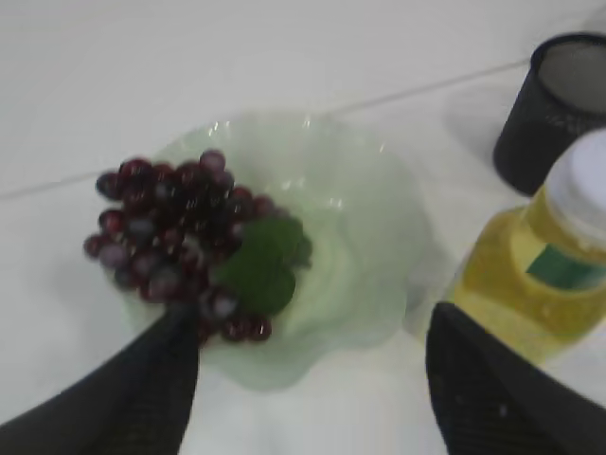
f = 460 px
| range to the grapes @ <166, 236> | 30 centimetres |
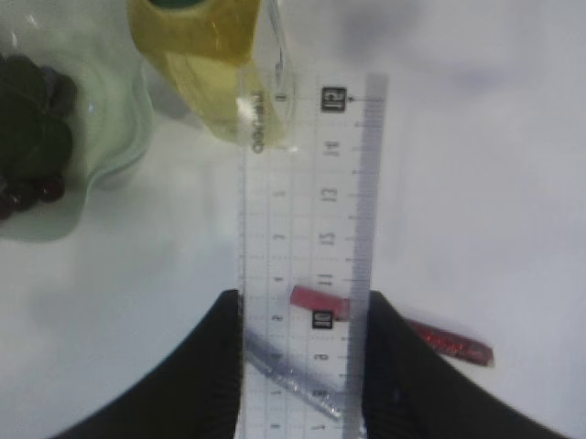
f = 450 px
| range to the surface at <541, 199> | 29 centimetres |
